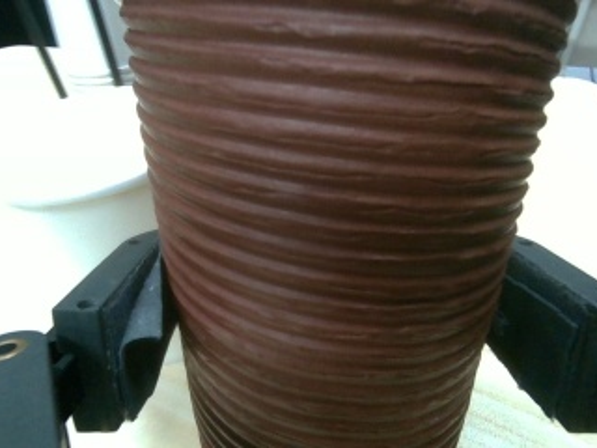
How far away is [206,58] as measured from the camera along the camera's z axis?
0.162 ft

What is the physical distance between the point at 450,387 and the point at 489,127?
45 millimetres

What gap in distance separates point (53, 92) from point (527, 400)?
522 millimetres

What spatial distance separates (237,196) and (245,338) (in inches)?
0.93

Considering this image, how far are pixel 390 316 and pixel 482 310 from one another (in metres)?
0.019

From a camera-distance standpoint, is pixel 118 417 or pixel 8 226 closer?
pixel 118 417

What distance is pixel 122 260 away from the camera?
7.5 centimetres

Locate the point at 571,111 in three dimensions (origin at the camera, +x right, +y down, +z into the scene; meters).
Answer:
(0.206, -0.085, 0.309)

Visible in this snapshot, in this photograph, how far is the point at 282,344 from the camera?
2.43 inches

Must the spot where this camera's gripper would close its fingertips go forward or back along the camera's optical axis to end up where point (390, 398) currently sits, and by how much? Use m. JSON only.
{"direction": "back", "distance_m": 0.046}

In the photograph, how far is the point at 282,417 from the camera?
6.8 cm

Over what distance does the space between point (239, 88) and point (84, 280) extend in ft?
0.141

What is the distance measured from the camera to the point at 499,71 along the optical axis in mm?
49

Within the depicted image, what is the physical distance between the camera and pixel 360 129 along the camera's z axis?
0.048m

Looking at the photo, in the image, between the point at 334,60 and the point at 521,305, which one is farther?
the point at 521,305

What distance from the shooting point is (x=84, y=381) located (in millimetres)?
62

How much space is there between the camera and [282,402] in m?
0.066

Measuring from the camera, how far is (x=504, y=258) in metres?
0.068

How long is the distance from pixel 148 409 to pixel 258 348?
0.111m

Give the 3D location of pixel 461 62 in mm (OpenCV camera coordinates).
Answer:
(19, -18, 47)

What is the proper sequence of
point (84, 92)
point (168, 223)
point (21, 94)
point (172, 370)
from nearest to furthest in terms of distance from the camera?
1. point (168, 223)
2. point (172, 370)
3. point (84, 92)
4. point (21, 94)

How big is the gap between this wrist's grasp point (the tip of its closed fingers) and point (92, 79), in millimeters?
257

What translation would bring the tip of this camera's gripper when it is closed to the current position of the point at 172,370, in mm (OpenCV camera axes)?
(-56, 53, 49)

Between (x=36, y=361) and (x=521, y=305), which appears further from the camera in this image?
(x=521, y=305)

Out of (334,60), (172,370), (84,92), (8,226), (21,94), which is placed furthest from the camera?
(21,94)

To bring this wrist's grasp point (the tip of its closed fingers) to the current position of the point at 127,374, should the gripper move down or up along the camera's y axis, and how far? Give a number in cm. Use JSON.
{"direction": "down", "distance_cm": 1.8}

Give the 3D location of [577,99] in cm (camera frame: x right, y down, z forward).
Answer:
(21.9, -9.8, 32.3)
